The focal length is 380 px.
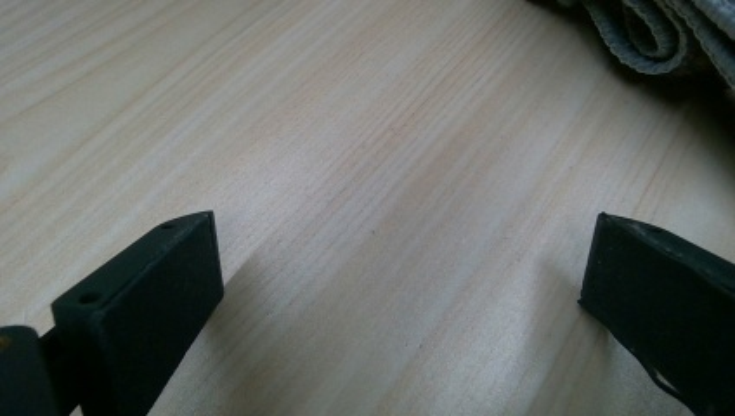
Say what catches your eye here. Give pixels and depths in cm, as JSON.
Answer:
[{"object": "grey knitted cloth", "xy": [659, 33], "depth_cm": 10.8}]

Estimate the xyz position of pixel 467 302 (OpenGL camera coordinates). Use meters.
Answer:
(0.026, -0.025, -0.099)

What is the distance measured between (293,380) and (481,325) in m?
0.05

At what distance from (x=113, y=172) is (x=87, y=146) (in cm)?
1.5

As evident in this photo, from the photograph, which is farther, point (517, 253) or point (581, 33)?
point (581, 33)

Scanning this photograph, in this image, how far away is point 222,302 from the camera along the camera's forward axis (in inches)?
3.88

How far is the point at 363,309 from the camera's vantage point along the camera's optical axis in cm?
9.8

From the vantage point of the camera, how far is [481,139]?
0.397 feet

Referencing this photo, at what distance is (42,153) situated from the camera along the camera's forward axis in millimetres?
119

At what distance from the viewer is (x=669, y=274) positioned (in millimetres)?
65

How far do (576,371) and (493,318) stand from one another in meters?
0.02

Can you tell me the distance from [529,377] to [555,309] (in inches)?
0.74

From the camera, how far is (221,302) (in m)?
0.10

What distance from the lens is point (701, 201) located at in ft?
0.36

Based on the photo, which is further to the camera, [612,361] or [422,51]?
[422,51]

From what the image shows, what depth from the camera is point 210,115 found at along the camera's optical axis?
0.13 metres

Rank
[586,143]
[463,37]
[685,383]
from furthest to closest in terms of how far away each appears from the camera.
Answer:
[463,37] → [586,143] → [685,383]

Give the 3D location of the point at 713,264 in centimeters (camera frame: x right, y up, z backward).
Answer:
(5.8, -0.9, -6.2)
